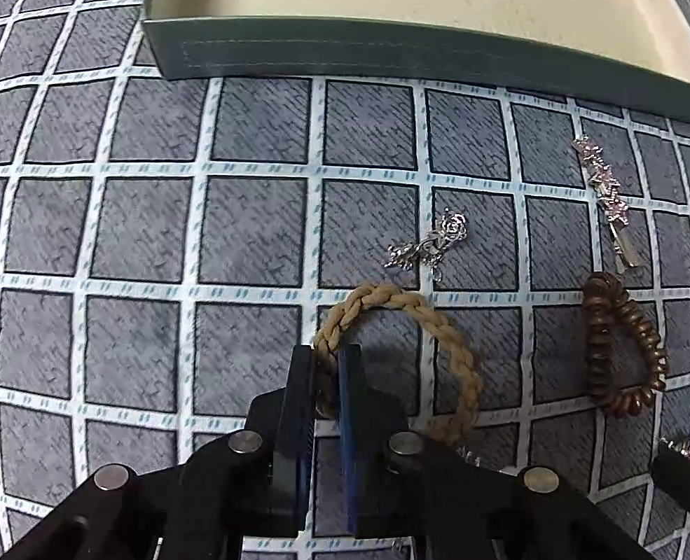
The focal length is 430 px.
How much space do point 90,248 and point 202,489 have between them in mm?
114

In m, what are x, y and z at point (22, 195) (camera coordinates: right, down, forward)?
(-0.131, -0.032, 0.138)

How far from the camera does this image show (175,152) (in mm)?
150

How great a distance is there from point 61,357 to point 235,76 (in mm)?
130

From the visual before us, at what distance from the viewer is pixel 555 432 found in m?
0.16

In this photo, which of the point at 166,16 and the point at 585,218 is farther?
the point at 585,218

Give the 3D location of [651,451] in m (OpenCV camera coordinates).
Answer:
(0.152, 0.088, 0.162)

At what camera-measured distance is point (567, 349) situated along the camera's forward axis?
161mm

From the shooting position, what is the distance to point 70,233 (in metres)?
0.14

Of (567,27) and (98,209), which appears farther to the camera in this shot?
(567,27)

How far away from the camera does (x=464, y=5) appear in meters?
0.18

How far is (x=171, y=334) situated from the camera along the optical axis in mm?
141

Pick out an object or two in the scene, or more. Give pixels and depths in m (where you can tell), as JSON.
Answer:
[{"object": "grid cloth", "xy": [43, 223], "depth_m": 0.138}, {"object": "tray", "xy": [429, 55], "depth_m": 0.144}, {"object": "braided band", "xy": [436, 321]}]

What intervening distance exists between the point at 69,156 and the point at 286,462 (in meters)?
0.15

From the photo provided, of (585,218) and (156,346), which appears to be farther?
(585,218)

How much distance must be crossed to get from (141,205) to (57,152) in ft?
0.16

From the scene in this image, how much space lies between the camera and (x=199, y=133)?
0.499 ft

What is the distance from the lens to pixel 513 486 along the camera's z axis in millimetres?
68
